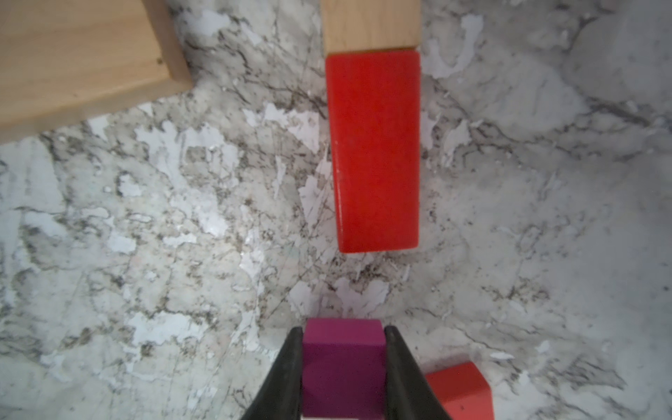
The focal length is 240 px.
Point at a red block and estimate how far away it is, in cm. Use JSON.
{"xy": [372, 81], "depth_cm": 7.2}
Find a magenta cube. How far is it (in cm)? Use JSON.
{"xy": [344, 344], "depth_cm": 8.0}
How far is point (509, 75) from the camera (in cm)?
8.9
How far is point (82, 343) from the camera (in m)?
0.101
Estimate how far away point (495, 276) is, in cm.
10.8
